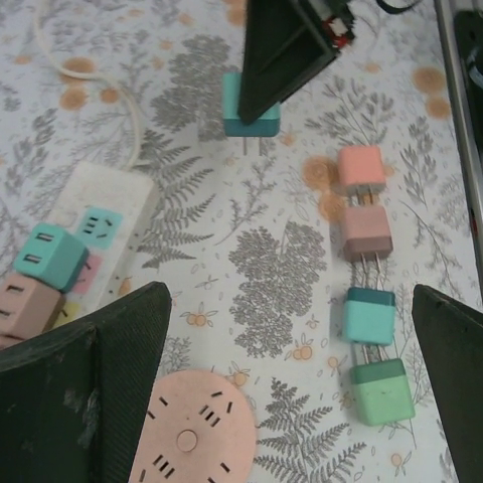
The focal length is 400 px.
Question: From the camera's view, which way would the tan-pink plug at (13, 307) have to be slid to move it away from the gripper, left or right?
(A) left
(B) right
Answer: (A)

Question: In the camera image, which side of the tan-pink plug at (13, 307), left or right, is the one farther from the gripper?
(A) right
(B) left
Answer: (B)

